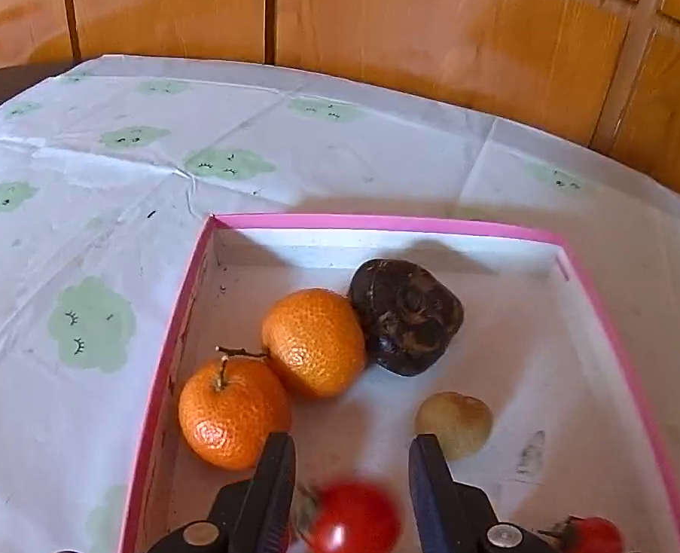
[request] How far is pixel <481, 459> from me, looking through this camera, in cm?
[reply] 16.5 centimetres
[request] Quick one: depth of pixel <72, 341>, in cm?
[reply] 19.8 centimetres
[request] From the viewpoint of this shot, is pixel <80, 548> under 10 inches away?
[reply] Yes
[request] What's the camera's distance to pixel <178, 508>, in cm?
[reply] 14.3 centimetres
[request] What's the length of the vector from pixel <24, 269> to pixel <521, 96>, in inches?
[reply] 18.1 inches
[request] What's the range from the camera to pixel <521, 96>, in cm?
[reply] 42.6 centimetres
